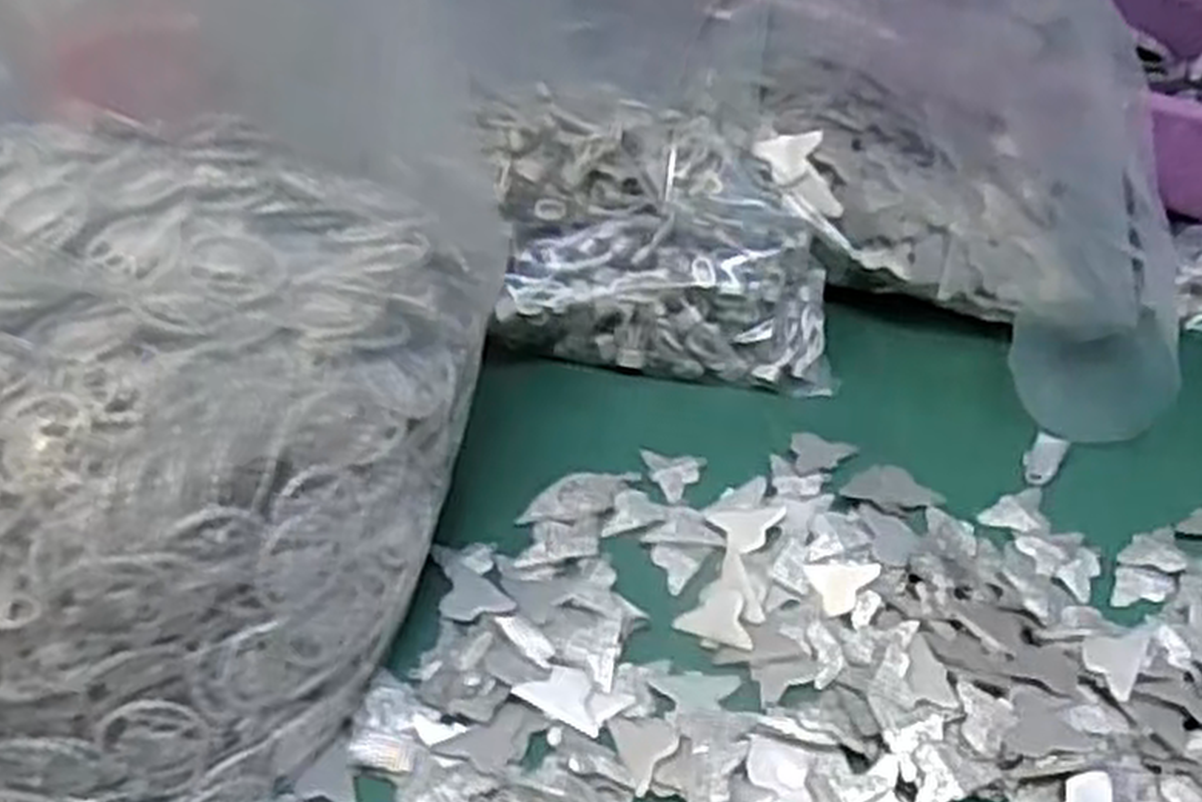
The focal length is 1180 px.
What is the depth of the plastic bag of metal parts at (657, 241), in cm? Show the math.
Edge pixels: (494, 308), (824, 308)
Real size ≈ 16.4 cm
Size in the image = 824 - 494 = 330 px
Distance = focal length · real size / size in the image = 1180 · 16.4 / 330 = 58.6 cm
